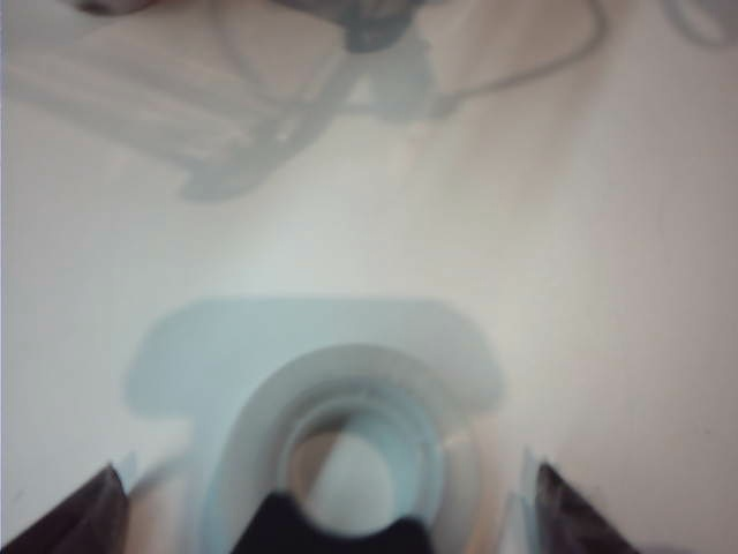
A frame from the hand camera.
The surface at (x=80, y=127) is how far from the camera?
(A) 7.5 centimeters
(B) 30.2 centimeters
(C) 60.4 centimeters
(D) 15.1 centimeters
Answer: D
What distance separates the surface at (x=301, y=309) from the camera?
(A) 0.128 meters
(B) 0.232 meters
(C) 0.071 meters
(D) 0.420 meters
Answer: A
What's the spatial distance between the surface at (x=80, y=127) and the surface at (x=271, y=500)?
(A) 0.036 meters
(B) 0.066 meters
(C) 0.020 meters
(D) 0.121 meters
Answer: D
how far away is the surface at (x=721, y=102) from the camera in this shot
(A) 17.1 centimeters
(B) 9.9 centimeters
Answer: A
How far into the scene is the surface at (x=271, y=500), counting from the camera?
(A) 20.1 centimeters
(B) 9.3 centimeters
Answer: B
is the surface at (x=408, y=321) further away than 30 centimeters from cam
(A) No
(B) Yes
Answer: A
